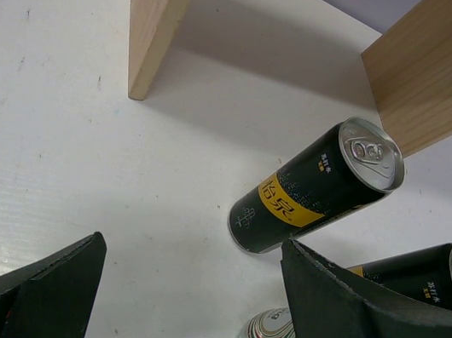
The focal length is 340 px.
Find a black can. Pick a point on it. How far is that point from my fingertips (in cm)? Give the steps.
Where the fingertips would meet: at (191, 244), depth: about 14.9 cm
Black can: at (351, 168), depth: about 19.6 cm
Ahead = object depth - fingertip depth = 19.6 - 14.9 = 4.7 cm
Right of the fingertips: about 9.2 cm
Down from the fingertips: about -3.9 cm
Total distance = sqrt(ahead^2 + right^2 + down^2) = sqrt(4.7^2 + 9.2^2 + (-3.9)^2) = 11.0 cm
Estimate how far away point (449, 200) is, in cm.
51.4
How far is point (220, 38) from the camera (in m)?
0.404
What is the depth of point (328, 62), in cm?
49.2
